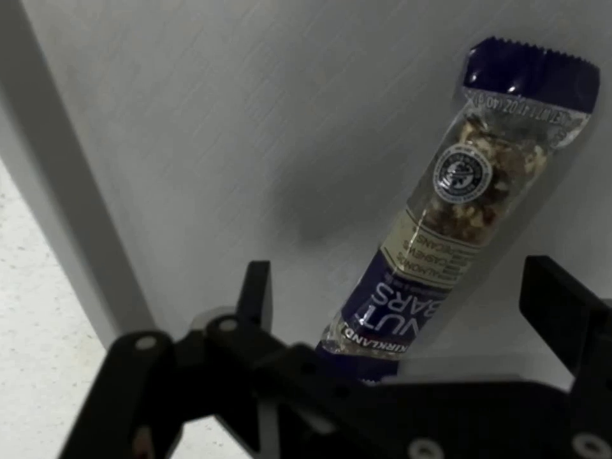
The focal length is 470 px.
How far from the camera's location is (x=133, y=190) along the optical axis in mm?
182

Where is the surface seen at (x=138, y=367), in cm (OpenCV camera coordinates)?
(-3.5, 2.9, 9.7)

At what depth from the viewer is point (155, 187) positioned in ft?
0.60

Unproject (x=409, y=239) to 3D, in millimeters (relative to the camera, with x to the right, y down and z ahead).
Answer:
(39, 4, 174)

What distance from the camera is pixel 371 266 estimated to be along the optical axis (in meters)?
0.19

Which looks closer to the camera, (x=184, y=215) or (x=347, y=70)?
(x=347, y=70)

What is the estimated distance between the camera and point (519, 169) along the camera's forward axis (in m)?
0.15

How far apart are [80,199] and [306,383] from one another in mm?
132

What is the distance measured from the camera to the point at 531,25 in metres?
0.14

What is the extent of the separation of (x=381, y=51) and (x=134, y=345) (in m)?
0.11

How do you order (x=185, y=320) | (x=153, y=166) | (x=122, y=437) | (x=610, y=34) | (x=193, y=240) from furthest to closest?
(x=185, y=320) > (x=193, y=240) > (x=153, y=166) > (x=610, y=34) > (x=122, y=437)

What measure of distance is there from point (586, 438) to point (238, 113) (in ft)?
0.44

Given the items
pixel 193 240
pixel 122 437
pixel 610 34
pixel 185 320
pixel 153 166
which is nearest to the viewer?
pixel 122 437

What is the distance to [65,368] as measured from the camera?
25.6 cm

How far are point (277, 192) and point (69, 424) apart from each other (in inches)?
8.66

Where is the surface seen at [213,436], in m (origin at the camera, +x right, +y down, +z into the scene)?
(-0.058, 0.131, 0.297)

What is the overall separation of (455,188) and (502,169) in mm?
16

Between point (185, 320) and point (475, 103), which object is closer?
point (475, 103)

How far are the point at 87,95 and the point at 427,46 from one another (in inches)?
4.52

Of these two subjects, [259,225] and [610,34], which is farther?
[259,225]

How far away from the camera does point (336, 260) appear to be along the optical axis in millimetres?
202

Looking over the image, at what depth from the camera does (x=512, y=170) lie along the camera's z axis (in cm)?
15.2

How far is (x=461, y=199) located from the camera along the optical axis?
0.524 ft
